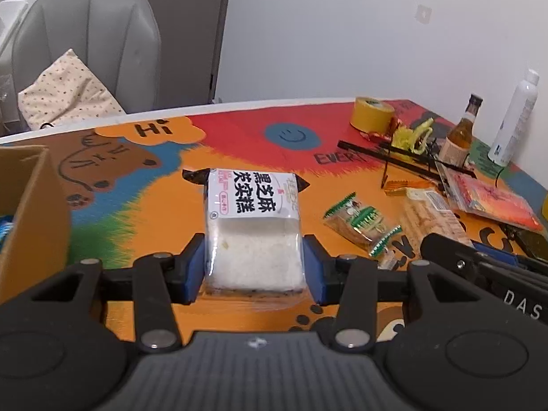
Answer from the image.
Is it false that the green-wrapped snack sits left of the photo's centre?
yes
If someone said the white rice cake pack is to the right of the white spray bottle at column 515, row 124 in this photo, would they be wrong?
yes
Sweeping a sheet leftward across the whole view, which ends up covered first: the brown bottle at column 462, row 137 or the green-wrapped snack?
the brown bottle
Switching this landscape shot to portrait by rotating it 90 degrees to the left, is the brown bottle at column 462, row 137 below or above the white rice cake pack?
above
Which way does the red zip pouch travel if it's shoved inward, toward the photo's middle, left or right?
left
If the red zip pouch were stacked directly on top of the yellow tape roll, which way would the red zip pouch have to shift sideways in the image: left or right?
left
